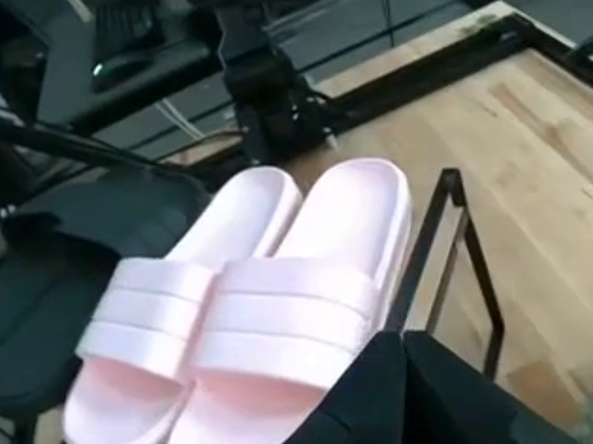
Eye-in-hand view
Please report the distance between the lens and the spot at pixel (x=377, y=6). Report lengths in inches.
That's 134.3 inches.
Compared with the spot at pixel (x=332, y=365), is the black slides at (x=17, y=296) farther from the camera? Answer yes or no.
yes
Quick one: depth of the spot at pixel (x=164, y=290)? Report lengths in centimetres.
Roughly 38.4 centimetres.
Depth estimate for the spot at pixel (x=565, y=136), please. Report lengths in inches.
26.8 inches, roughly.
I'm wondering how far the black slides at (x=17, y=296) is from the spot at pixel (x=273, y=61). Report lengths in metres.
approx 0.435 metres
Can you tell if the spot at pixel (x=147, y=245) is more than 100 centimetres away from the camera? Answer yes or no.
no
